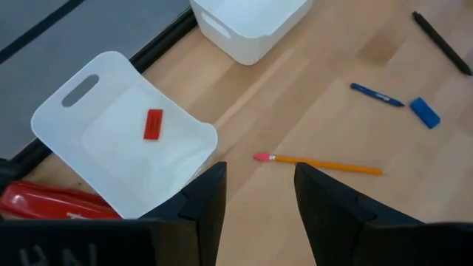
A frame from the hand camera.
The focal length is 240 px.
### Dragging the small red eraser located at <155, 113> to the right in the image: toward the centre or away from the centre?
toward the centre

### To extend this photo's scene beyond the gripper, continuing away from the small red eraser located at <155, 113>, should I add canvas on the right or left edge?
right

